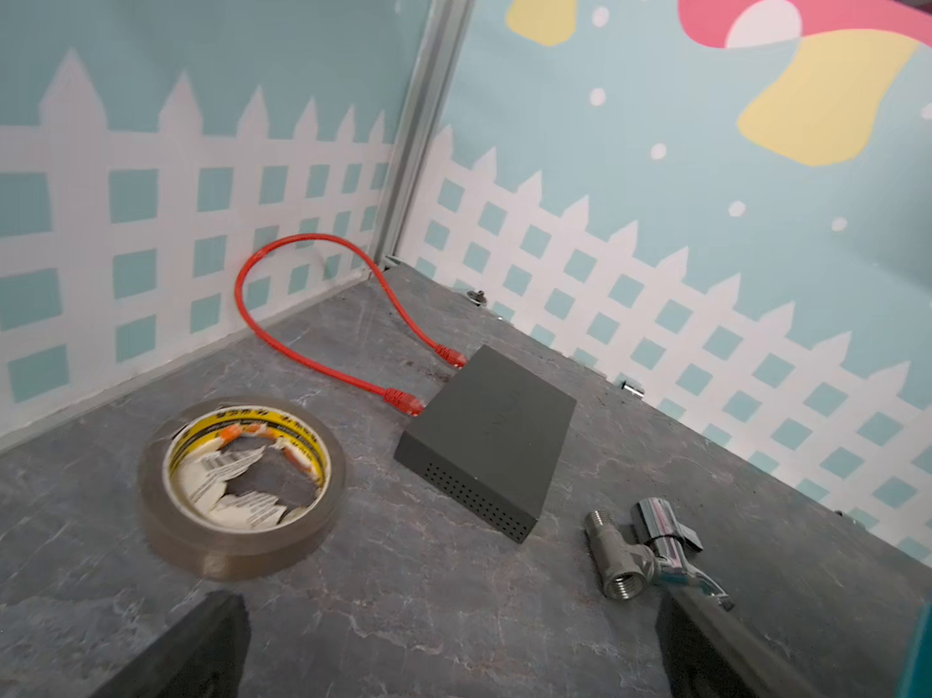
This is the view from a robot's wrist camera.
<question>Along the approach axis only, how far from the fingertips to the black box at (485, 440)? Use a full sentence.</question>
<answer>In the gripper's forward direction, the gap from the tips to the black box measures 0.192 metres.</answer>
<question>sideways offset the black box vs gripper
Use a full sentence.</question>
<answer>The horizontal offset in the image from the tool tip to the black box is 0.029 metres right.</answer>
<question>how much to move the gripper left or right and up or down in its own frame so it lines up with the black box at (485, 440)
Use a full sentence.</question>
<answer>To line the gripper up with the black box at (485, 440) in its own frame, it should move 0.029 metres right and 0.090 metres down.</answer>
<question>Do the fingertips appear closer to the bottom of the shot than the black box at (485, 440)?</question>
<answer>Yes.</answer>
